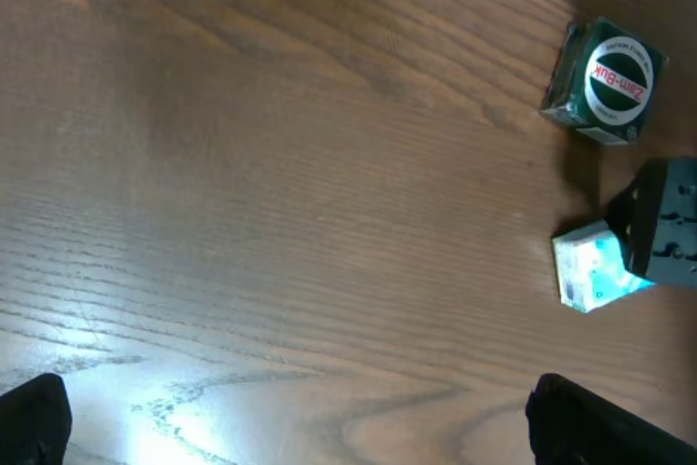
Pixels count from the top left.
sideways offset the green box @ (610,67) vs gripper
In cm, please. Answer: right by 20.4 centimeters
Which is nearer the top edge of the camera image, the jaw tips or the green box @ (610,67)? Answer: the green box @ (610,67)
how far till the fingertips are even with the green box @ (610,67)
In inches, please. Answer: approx. 10.0 inches
